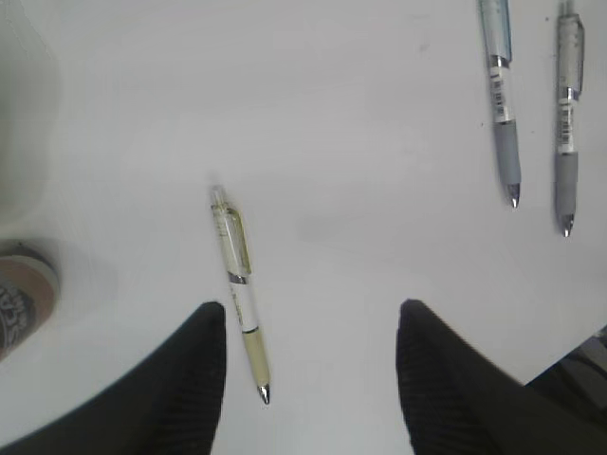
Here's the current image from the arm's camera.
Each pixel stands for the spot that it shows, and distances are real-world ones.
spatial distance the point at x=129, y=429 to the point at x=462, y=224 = 27.3 centimeters
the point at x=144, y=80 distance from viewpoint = 27.6 centimeters
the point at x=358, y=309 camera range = 31.1 centimeters
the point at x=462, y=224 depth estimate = 30.6 centimeters
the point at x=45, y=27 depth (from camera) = 26.7 centimeters
